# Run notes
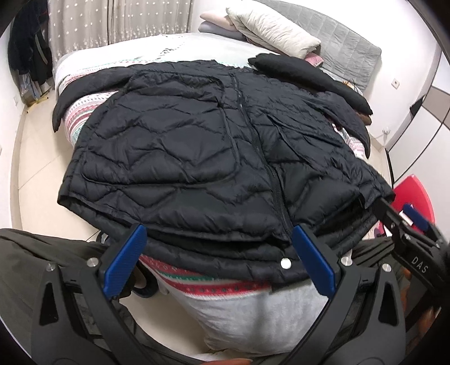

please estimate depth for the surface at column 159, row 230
about 164 millimetres
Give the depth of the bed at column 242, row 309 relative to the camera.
about 154 millimetres
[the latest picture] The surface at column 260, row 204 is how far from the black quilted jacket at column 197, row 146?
about 111 millimetres
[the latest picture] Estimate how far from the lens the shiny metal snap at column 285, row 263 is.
about 160 millimetres
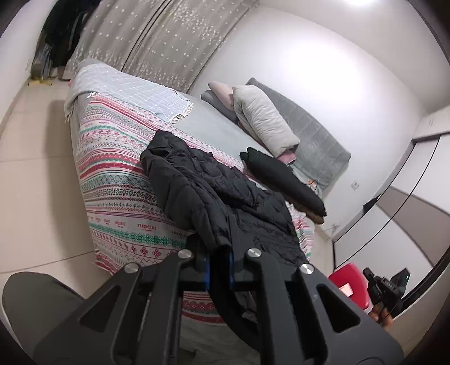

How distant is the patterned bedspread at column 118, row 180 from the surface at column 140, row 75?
about 2484 millimetres
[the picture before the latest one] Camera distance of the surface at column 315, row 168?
about 219 millimetres
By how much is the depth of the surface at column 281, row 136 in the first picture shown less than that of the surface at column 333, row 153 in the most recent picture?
1659 millimetres
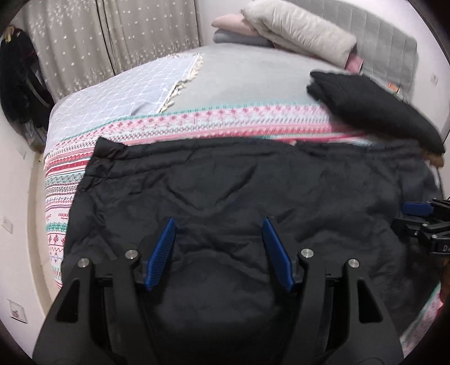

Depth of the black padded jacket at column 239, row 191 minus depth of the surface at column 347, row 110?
about -134 millimetres
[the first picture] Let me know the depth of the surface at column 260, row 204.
about 188 millimetres
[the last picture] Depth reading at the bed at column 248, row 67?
about 637 millimetres
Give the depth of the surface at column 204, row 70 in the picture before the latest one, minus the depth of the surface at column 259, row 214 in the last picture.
2691 millimetres
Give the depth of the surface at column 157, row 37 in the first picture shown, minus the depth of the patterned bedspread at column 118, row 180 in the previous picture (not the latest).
662 millimetres
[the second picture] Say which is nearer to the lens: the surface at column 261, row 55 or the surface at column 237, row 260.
the surface at column 237, row 260
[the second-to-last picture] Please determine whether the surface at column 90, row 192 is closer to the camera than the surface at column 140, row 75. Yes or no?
yes
